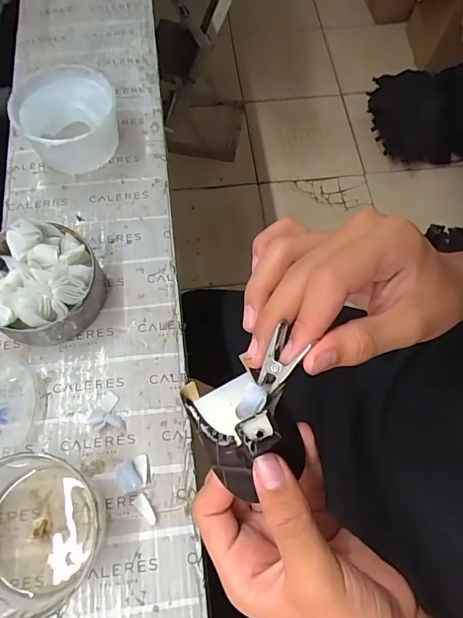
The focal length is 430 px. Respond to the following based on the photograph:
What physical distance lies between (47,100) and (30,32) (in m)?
0.218

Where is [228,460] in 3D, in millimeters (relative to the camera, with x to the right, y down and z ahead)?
(-2, 77, 216)

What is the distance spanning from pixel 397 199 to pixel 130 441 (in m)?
1.464

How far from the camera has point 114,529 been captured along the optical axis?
0.378m

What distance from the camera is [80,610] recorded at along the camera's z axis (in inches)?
13.92

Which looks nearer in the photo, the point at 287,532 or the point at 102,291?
the point at 287,532

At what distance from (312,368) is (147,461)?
257 mm

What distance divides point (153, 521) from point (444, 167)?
165.8 centimetres

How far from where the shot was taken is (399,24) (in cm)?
205.5

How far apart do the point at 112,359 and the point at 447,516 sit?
316mm

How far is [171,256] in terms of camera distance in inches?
19.21

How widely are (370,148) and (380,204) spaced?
0.722 feet

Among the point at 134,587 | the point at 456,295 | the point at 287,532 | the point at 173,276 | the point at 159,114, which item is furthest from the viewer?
the point at 159,114

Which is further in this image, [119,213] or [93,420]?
[119,213]

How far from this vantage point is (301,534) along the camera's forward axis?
0.192 m

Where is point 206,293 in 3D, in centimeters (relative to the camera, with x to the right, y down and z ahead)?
(-4.2, -2.6, 70.8)

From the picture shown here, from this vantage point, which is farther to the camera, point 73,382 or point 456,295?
point 73,382

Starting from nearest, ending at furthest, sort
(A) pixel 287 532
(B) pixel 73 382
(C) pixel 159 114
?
(A) pixel 287 532
(B) pixel 73 382
(C) pixel 159 114

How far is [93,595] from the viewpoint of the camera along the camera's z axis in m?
0.357

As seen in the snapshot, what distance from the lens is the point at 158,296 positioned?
46.6cm

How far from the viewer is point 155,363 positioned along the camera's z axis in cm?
43.5

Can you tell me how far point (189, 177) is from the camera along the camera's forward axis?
5.264ft

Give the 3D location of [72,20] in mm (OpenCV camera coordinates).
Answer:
(-241, -435, 646)
